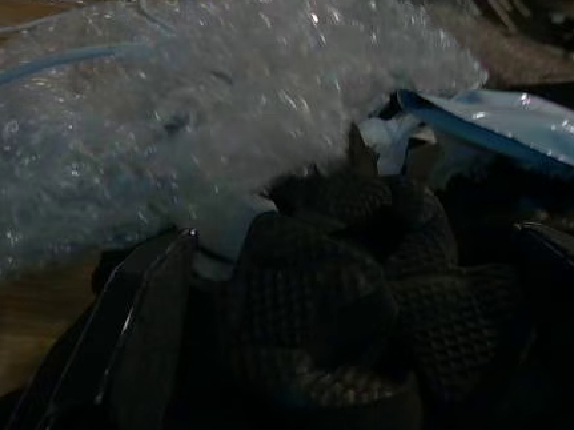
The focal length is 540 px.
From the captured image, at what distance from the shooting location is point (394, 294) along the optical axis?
0.103m

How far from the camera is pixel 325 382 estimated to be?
3.67 inches

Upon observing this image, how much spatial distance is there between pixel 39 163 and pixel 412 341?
0.088 meters

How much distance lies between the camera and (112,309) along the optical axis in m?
0.078

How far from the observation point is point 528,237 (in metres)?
0.097

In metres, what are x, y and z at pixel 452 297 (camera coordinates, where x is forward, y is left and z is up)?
(0.102, -0.031, -0.016)

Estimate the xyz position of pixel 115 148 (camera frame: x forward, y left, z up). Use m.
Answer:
(0.120, 0.038, 0.015)

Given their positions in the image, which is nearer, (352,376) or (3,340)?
(352,376)

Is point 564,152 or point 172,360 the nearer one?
point 172,360

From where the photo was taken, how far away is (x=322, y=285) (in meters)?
0.095

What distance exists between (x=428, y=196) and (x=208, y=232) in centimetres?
4.8

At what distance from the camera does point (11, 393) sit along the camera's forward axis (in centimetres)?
13.9

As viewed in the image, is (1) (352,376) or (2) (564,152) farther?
(2) (564,152)

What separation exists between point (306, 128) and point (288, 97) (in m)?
0.010

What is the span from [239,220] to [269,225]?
1.4 centimetres

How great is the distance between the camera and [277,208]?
0.385 feet

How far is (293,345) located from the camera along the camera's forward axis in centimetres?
9.7
